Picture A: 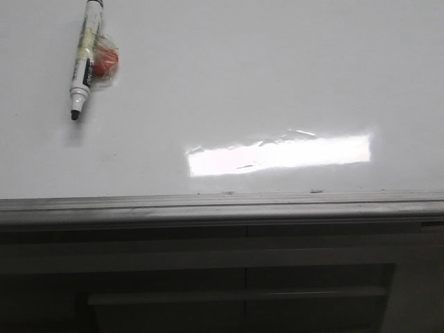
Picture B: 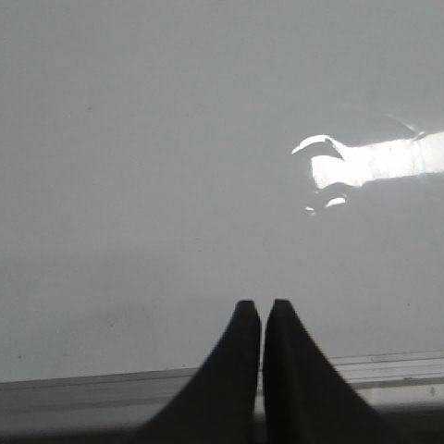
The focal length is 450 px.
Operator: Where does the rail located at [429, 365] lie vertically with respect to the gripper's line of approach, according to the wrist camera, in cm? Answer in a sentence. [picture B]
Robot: It's 4.3 centimeters down.
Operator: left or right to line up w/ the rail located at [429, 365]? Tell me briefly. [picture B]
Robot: Right.
